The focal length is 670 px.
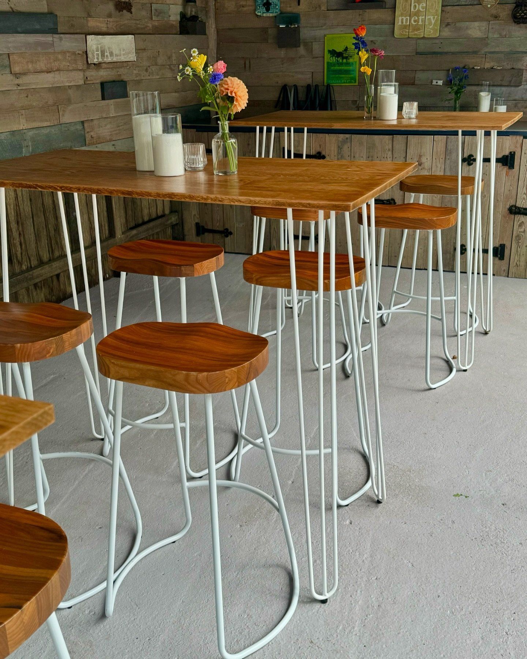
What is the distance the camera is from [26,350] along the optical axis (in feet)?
5.55

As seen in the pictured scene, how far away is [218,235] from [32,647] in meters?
3.81

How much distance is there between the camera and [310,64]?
5.28 m

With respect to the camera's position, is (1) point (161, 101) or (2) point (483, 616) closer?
(2) point (483, 616)

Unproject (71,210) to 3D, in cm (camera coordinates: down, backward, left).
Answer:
(-74, -420, 120)

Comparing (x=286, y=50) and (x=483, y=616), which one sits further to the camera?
(x=286, y=50)

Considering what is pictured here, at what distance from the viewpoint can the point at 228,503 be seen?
2314mm

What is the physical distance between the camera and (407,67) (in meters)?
5.04

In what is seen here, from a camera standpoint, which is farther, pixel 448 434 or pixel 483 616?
pixel 448 434

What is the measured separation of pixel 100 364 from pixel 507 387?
6.96 ft

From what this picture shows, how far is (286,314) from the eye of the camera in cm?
402

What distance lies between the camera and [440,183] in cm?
353

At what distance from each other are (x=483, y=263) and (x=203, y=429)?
276 cm

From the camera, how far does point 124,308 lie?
4.08m

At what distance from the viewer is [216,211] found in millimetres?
5141

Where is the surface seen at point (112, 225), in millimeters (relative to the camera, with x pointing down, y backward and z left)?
(-710, -4594, 1031)

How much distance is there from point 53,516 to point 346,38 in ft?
13.9

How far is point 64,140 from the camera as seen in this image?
4.02 m

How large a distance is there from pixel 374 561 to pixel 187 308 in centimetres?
249

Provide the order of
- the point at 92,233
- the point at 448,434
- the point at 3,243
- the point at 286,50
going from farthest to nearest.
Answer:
1. the point at 286,50
2. the point at 92,233
3. the point at 448,434
4. the point at 3,243

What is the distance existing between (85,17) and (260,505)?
3217mm

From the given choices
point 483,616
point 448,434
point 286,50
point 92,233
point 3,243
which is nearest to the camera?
point 483,616

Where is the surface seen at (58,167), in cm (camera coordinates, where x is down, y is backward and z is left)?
(-56, -233, 71)
